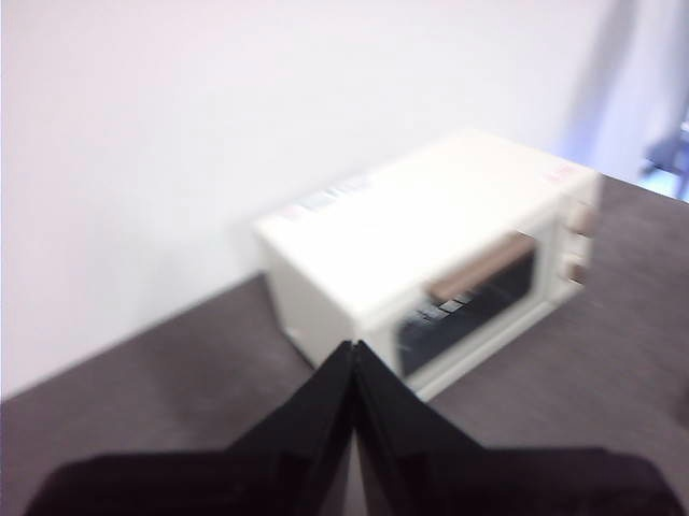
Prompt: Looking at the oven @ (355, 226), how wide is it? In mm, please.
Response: 276 millimeters

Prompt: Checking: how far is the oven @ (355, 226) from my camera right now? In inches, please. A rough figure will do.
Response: 21 inches

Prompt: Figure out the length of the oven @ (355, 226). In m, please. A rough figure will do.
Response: 0.42 meters

